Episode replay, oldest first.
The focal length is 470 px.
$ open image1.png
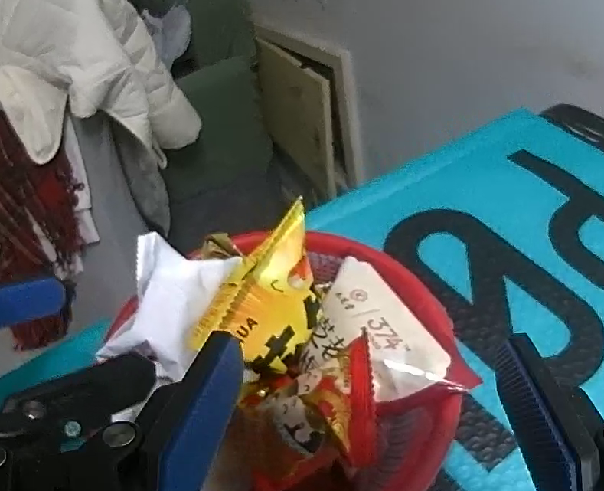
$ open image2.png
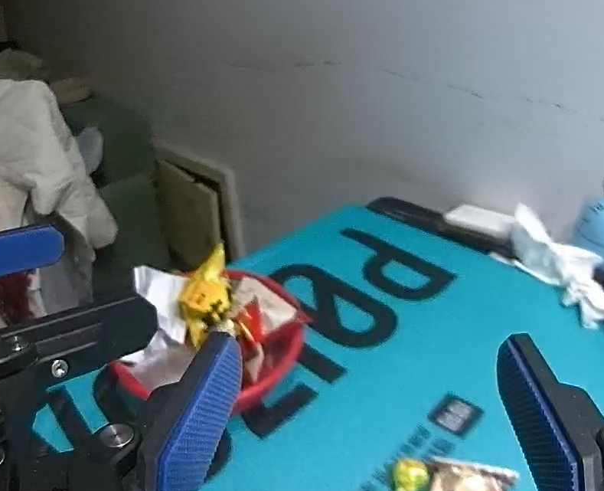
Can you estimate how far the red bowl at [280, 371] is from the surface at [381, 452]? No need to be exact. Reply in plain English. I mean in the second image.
The estimated distance from the red bowl at [280, 371] to the surface at [381, 452] is 10cm.
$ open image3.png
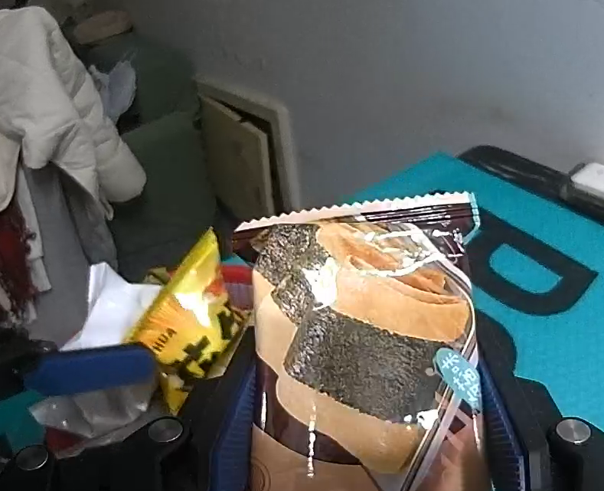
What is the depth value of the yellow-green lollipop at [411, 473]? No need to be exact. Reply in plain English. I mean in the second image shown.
Measured from the camera, the yellow-green lollipop at [411, 473] is 31cm away.
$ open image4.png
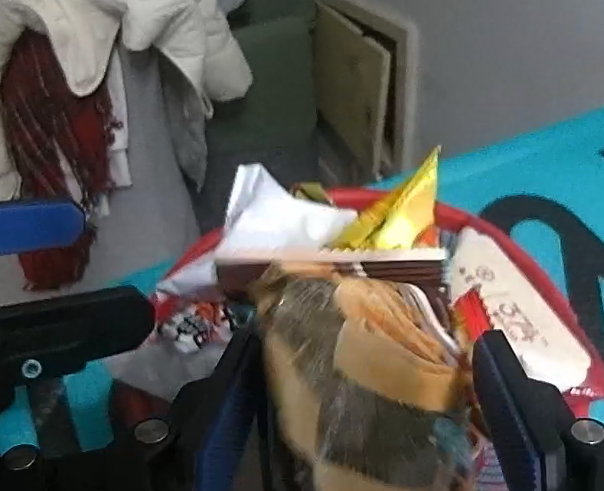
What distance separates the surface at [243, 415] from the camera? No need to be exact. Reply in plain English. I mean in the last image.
The surface at [243, 415] has a depth from the camera of 10cm.
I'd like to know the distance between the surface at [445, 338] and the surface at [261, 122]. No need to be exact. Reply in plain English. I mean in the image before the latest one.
The distance of the surface at [445, 338] from the surface at [261, 122] is about 89cm.
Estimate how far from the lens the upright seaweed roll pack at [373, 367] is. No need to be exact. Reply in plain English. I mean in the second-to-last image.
The distance from the camera to the upright seaweed roll pack at [373, 367] is 10cm.
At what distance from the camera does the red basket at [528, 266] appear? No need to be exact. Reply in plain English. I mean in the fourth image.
Relative to the camera, the red basket at [528, 266] sits at a depth of 18cm.
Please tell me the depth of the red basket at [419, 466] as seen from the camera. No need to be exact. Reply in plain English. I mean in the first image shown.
The z-distance from the camera to the red basket at [419, 466] is 16cm.
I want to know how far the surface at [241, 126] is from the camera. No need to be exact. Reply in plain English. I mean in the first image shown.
By my estimate, the surface at [241, 126] is 107cm from the camera.
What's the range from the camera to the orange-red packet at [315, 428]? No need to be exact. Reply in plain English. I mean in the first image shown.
Looking through the camera, the orange-red packet at [315, 428] is about 16cm away.
